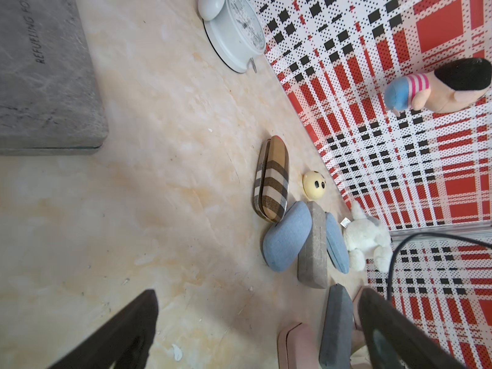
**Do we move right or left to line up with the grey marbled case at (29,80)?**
left

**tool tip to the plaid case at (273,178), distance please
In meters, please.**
0.247 meters

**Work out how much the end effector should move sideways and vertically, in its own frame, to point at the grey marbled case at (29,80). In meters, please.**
left: 0.147 meters; up: 0.083 meters

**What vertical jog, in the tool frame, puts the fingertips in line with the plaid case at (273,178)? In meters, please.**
down: 0.058 meters

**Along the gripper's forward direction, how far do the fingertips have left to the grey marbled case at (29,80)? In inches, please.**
3.3 inches

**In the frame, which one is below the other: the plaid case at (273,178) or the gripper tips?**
the gripper tips

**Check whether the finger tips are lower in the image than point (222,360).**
no

